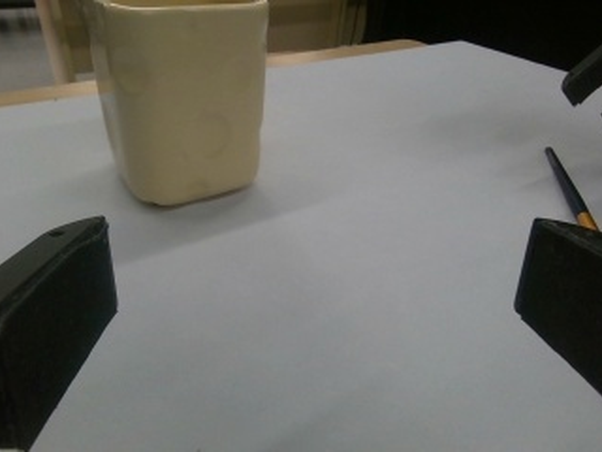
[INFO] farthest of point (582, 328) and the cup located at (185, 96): cup located at (185, 96)
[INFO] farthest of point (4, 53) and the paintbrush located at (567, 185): point (4, 53)
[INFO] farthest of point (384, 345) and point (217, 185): point (217, 185)
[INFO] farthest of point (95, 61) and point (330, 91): point (330, 91)
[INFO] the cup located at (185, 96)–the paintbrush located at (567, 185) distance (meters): 0.273
